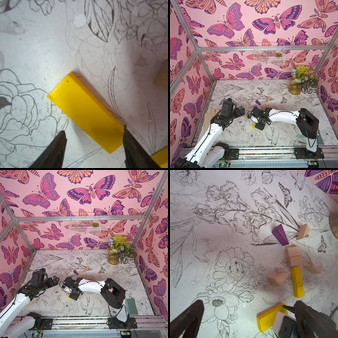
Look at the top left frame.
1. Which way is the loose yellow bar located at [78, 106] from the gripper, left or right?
Left, that's it.
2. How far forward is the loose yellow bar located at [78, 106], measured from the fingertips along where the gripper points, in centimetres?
About 1 cm, forward only.
